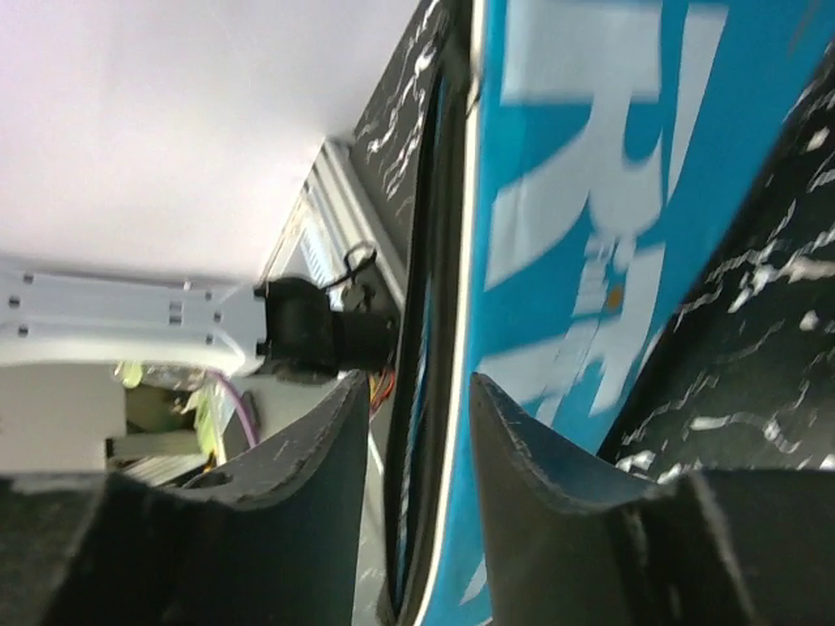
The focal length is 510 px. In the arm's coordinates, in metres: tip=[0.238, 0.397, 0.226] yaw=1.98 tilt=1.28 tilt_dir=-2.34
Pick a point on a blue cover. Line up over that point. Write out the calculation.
Blue cover: at (633, 116)
Spot straight below the gripper: (719, 403)
Error right in the picture ~ 0.039 m (measured parallel to the ground, though from here the point appears left of the landing spot)
Error up in the picture ~ 0.095 m
Picture right, in the arm's axes = (cos(yaw), sin(yaw)) = (cos(1.98), sin(1.98)) = (-0.398, 0.917)
Picture up, in the arm's axes = (-sin(yaw), cos(yaw)) = (-0.917, -0.398)
Move = error right * picture right + error up * picture up = 0.039 * (-0.398, 0.917) + 0.095 * (-0.917, -0.398) = (-0.103, -0.002) m
Target = tip + move = (0.238, 0.397) + (-0.103, -0.002) = (0.135, 0.395) m
Distance to move = sqrt((-0.103)**2 + (-0.002)**2) = 0.103 m
Already lined up (within 0.02 m)? 0.103 >= 0.02, so no
